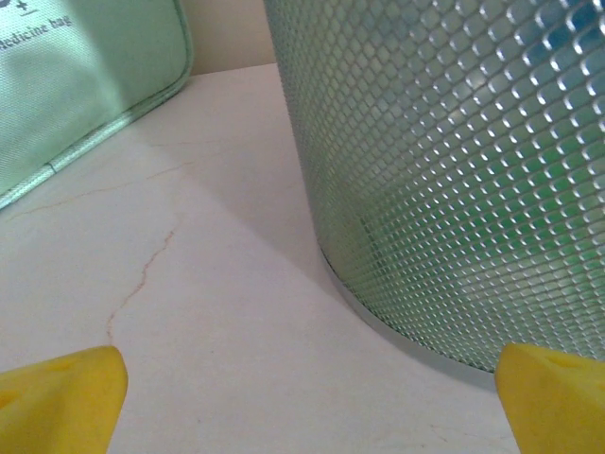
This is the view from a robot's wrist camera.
1. whether the spot at pixel <162, 347> is farther from the viewer than the spot at pixel <559, 393>
Write 1 for yes and 0 for no.
1
2. Is the spot at pixel <458, 169> nearer to the point the photo was taken from than the spot at pixel <107, 315>? Write 1 for yes and 0 for no.
1
3. How far does the spot at pixel <447, 237> lie from the point of view of this shot? Use mm.
roughly 103 millimeters
